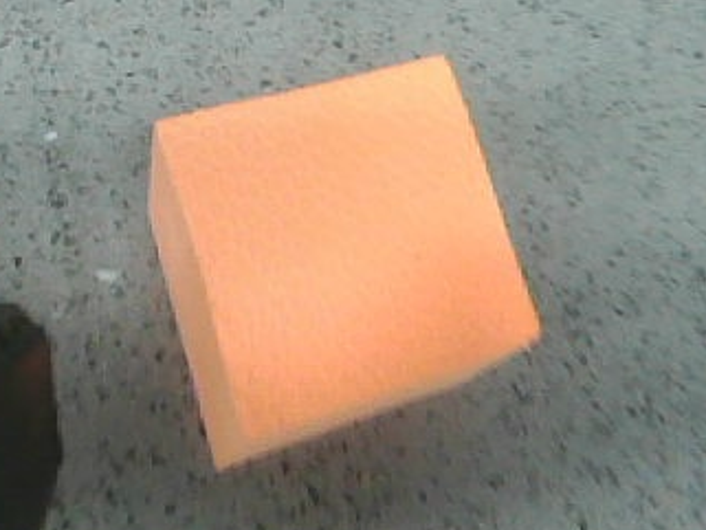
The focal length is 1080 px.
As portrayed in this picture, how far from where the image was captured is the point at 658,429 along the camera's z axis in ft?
0.867

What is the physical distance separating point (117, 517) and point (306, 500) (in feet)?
0.131

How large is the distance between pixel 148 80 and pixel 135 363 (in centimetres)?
6.8

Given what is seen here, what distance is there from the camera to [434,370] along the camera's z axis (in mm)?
194

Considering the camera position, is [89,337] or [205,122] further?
[89,337]

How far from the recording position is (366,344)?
0.193 meters

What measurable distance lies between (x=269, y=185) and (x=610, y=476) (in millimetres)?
117

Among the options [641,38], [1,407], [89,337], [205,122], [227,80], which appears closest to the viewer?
[1,407]

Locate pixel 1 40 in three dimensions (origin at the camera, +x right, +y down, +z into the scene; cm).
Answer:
(-8.4, -5.3, 25.6)

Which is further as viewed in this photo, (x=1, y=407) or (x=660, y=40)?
(x=660, y=40)

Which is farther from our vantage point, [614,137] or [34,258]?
[614,137]

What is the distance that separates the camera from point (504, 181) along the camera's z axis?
27.3cm

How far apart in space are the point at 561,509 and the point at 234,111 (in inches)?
4.83

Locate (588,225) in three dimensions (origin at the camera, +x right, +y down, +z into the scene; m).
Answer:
(0.060, -0.010, 0.274)

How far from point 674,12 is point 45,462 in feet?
0.784

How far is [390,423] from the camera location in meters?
0.253

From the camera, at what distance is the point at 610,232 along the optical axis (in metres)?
0.275

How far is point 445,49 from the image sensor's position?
27.9 cm

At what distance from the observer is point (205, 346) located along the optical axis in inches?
8.19

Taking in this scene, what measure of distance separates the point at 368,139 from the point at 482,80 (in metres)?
0.086

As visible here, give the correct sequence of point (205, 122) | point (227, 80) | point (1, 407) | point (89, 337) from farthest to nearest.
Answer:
point (227, 80)
point (89, 337)
point (205, 122)
point (1, 407)

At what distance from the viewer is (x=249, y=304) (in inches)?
7.49

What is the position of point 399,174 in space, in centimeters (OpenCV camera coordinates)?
(0.9, -1.7, 20.2)
